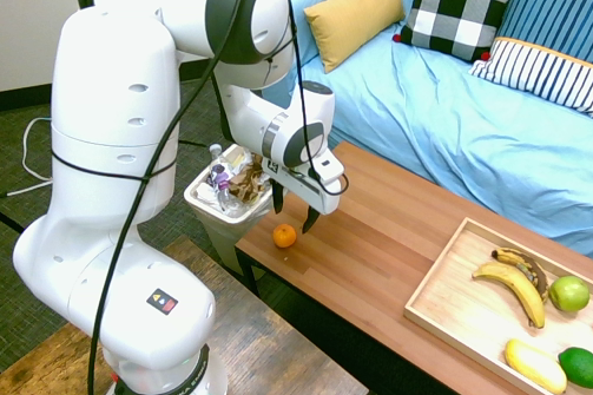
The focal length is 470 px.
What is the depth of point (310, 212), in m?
1.04
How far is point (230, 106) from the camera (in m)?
0.80
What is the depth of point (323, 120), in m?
0.89
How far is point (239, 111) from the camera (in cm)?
82.7
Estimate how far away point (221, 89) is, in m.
0.76
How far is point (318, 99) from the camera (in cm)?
86.7
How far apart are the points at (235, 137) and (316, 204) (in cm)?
23.7
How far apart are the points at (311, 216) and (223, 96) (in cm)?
36.6
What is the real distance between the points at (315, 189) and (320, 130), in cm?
16.5
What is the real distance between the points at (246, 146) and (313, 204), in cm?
22.3
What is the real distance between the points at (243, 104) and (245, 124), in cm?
4.0
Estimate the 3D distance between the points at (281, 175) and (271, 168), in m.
0.03
